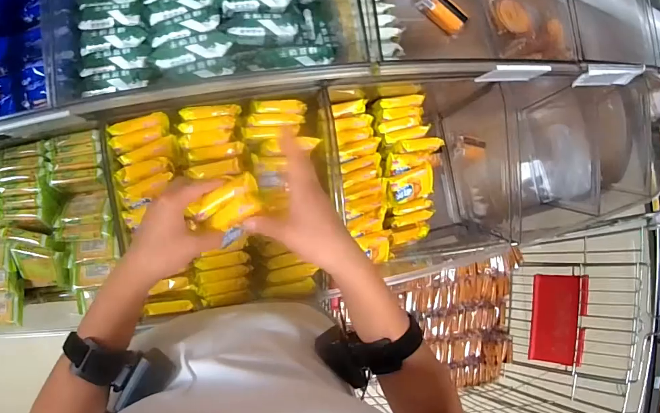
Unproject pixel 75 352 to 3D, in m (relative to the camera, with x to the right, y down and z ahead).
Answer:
(-0.206, 0.125, 0.282)

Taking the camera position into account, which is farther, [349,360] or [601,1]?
[601,1]

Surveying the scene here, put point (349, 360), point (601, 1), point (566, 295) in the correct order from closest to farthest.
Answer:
point (349, 360), point (601, 1), point (566, 295)

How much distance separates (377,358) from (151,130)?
0.379 metres

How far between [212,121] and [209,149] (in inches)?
1.41

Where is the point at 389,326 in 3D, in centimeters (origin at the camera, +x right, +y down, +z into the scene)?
(5.7, 11.1, 37.3)

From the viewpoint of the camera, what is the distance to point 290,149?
392 mm

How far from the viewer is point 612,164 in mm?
926

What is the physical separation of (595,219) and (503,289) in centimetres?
33.2

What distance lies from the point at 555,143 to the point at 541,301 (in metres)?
0.380

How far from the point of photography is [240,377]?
33.1 centimetres

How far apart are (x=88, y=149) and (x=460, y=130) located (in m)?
0.691

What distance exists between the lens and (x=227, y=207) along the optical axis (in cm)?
40.0

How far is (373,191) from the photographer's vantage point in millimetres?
620

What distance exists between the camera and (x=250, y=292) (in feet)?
1.854

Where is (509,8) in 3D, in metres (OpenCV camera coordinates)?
(0.323, -0.336, 0.619)

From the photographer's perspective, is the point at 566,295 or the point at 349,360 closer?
the point at 349,360

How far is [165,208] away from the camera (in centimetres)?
35.0

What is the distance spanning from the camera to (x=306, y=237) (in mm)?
377

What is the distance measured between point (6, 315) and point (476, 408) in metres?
0.952

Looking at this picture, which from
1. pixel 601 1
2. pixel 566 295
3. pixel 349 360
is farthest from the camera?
pixel 566 295

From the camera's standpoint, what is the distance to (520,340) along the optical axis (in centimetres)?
96.2

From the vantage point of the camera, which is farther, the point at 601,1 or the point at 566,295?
the point at 566,295
